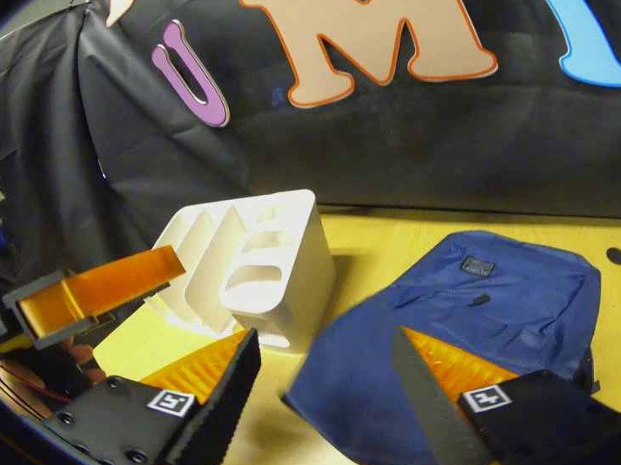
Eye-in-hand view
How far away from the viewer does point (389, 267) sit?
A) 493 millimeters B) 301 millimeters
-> A) 493 millimeters
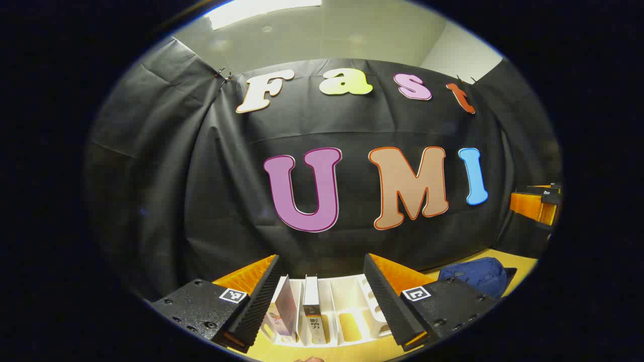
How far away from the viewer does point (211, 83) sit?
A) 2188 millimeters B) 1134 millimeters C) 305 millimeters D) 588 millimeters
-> D) 588 millimeters
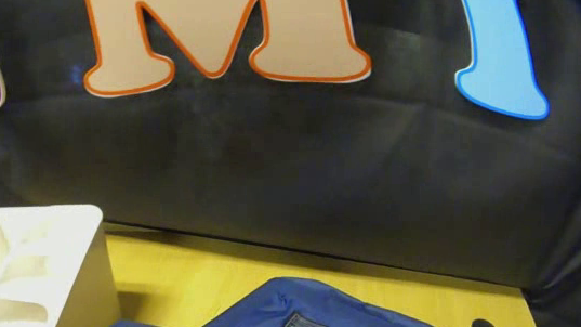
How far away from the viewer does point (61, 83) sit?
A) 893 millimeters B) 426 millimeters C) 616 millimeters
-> B) 426 millimeters
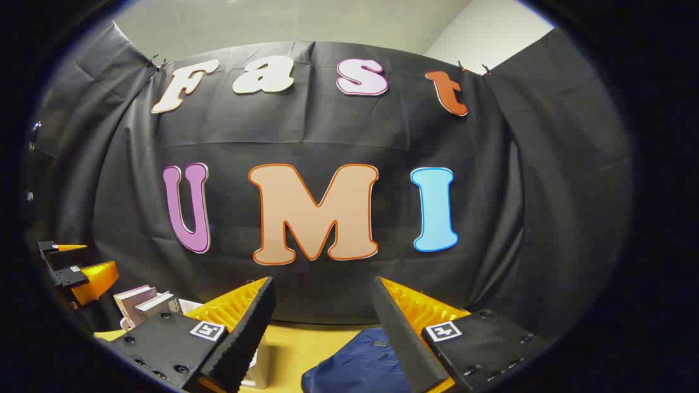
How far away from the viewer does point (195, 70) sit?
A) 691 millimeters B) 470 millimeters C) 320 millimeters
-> B) 470 millimeters
